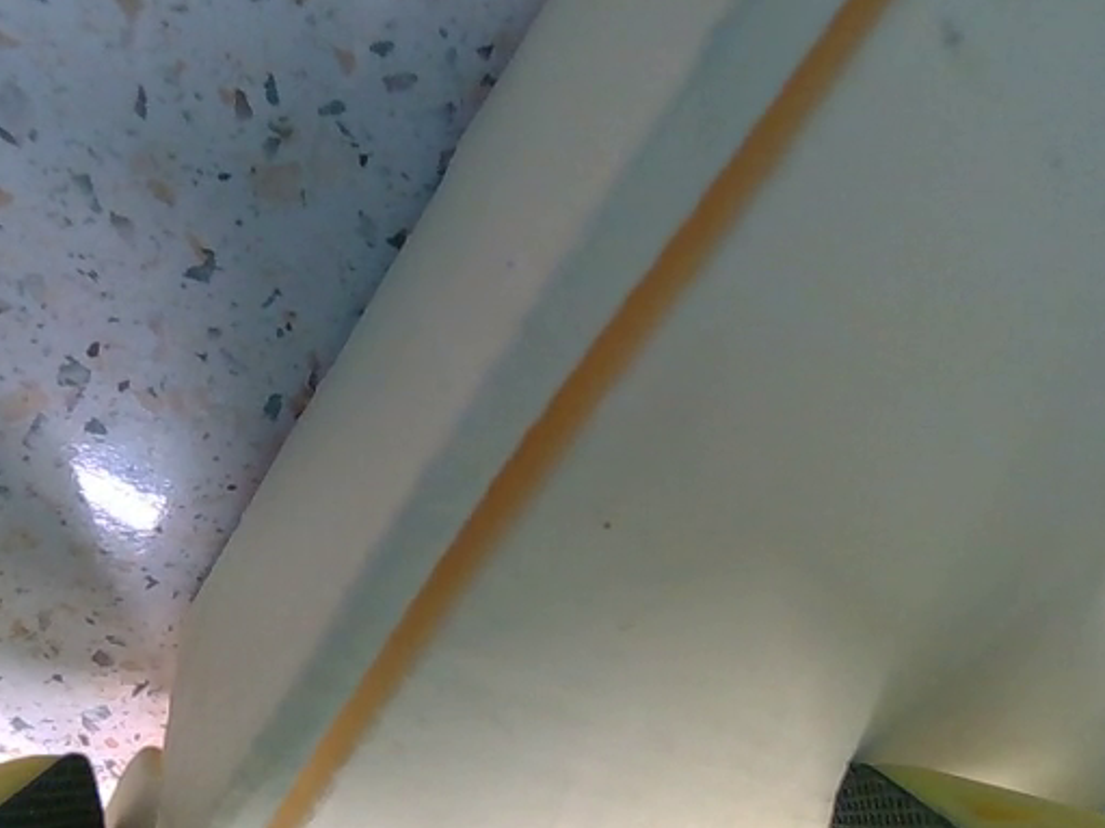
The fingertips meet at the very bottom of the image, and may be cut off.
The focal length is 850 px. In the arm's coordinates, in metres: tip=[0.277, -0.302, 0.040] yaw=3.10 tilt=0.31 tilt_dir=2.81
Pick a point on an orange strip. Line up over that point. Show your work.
Orange strip: at (768, 139)
Spot straight below the gripper: (465, 803)
Gap right in the picture: about 0.020 m
Gap up in the picture: about 0.068 m
Picture right, in the arm's axes = (cos(yaw), sin(yaw)) = (cos(3.10), sin(3.10)) = (-0.999, 0.042)
Picture up, in the arm's axes = (-sin(yaw), cos(yaw)) = (-0.042, -0.999)
Move = gap right * picture right + gap up * picture up = 0.020 * (-0.999, 0.042) + 0.068 * (-0.042, -0.999) = (-0.023, -0.067) m
Goal = tip + move = (0.277, -0.302) + (-0.023, -0.067) = (0.254, -0.369) m
Length of the move = sqrt((-0.023)^2 + (-0.067)^2) = 0.071 m
Lined up before moving (within 0.02 m)? 0.071 >= 0.02, so no
